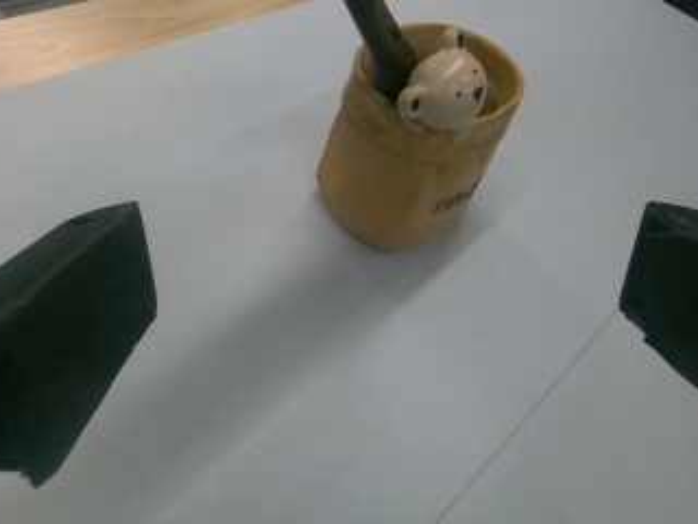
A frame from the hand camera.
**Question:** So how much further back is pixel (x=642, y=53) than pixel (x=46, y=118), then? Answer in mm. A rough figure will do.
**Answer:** 145 millimetres

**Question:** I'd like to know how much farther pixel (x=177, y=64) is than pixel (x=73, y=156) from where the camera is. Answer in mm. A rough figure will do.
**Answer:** 52 millimetres

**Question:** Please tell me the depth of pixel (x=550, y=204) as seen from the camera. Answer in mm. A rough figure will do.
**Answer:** 276 millimetres

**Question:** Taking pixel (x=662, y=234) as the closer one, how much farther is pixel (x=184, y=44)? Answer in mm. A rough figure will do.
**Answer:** 231 millimetres

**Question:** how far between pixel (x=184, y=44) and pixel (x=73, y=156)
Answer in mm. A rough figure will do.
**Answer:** 112 millimetres

